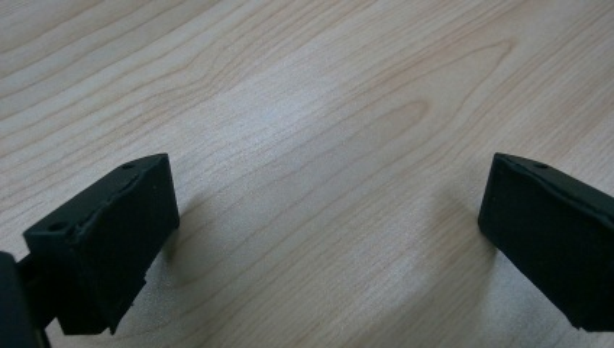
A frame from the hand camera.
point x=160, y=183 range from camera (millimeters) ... 78
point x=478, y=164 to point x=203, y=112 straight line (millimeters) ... 97
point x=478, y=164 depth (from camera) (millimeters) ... 106
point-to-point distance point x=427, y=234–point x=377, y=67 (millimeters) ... 65
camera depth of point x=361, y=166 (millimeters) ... 105
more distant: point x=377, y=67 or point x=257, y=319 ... point x=377, y=67
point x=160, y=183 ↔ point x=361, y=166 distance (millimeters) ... 61
